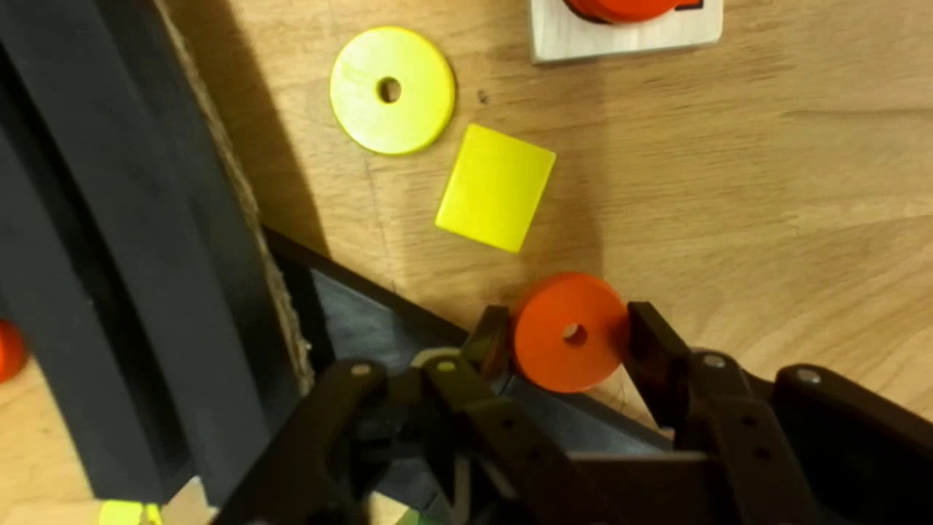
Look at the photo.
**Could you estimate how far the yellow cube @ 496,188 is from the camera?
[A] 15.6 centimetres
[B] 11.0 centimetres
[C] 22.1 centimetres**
[A] 15.6 centimetres

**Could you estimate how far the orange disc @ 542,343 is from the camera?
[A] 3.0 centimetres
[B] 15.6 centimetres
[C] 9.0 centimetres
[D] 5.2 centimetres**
[B] 15.6 centimetres

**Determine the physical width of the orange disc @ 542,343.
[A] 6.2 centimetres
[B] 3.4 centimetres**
[B] 3.4 centimetres

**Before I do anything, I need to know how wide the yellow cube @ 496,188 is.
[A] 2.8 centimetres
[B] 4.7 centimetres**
[A] 2.8 centimetres

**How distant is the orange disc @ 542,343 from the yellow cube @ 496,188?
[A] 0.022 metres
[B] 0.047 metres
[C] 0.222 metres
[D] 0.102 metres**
[B] 0.047 metres

